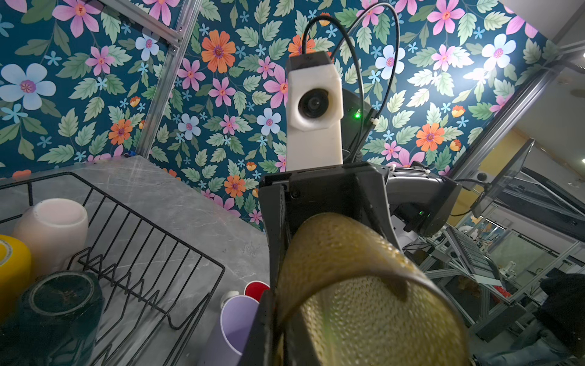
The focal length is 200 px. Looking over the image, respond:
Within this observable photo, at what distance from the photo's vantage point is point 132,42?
0.545m

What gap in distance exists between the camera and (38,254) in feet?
0.880

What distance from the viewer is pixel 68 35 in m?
0.416

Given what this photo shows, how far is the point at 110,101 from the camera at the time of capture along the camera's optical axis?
0.574m

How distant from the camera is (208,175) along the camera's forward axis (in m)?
0.810

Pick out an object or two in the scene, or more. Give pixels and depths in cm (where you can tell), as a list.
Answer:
- glass [364, 301]
- black wire dish rack [142, 253]
- upturned dark green mug [60, 304]: 20.2 cm
- cream cup [53, 228]: 26.7 cm

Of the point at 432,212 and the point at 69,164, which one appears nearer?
the point at 432,212

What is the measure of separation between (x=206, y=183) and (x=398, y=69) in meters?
0.769

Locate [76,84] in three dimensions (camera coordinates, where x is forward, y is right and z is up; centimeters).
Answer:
(47.5, -47.5, 22.0)

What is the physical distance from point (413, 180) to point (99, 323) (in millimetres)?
451

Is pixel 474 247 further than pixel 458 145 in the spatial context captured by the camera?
Yes

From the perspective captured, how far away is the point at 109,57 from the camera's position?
0.513 meters

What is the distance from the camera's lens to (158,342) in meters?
0.340

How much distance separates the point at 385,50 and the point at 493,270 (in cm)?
87.0

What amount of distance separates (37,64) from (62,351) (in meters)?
0.491

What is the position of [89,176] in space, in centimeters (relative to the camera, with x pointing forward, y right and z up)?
(54.3, -50.8, 2.2)

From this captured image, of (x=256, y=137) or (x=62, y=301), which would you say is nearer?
(x=62, y=301)

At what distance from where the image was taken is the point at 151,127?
75.2 centimetres
